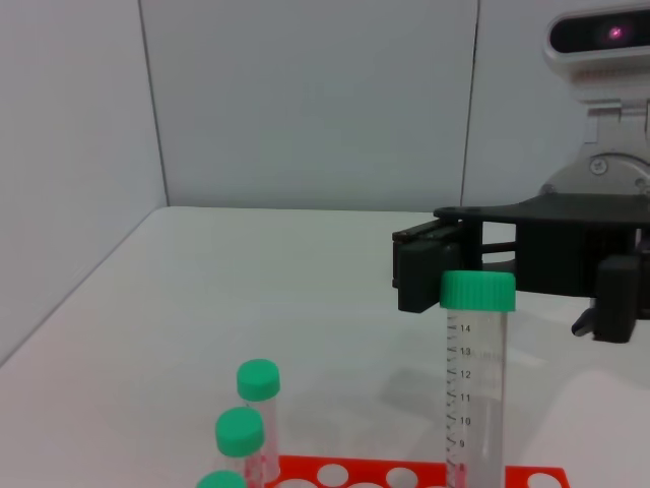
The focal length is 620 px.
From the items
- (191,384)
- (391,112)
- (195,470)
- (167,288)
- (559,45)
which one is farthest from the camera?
(391,112)

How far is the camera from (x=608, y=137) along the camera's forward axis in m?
0.31

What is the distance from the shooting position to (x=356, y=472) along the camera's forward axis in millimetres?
332

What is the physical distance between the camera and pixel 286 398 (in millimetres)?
463

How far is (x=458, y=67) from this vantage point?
0.71 meters

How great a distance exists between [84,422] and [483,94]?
542 millimetres

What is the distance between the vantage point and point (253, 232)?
28.69 inches

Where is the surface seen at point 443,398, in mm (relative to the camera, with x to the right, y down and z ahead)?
(93, 113, 462)

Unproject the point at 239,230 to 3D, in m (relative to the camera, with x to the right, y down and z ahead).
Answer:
(-0.094, -0.019, 0.732)

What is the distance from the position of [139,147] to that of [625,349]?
0.55 meters

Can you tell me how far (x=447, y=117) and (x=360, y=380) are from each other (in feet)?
1.25

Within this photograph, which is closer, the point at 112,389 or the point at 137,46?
the point at 112,389

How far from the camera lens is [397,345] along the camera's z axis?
523 mm

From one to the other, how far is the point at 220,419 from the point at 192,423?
7.05 inches

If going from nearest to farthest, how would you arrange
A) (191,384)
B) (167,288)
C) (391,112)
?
(191,384)
(167,288)
(391,112)

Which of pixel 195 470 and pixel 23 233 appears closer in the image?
pixel 195 470

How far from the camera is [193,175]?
798 mm

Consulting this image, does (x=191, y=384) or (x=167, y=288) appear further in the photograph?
(x=167, y=288)

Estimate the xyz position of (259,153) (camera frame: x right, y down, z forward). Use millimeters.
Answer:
(-74, -117, 776)

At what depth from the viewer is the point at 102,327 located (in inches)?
21.54

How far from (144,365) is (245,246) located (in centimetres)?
22.3

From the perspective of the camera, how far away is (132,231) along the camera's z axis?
726 millimetres

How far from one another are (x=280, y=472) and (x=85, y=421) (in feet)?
0.59
